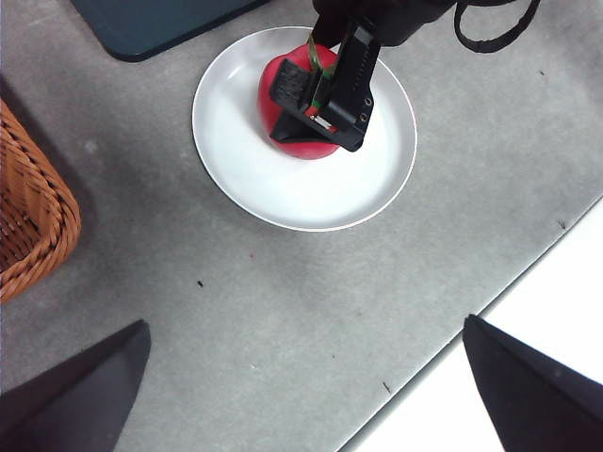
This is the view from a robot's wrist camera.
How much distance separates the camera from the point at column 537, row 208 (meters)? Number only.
0.394

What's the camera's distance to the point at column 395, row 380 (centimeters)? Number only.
32.7

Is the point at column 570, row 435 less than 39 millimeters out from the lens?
no

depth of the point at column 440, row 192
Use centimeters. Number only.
38.1

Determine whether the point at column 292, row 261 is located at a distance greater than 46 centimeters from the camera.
no

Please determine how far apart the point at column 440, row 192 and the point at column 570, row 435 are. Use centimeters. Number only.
31.8

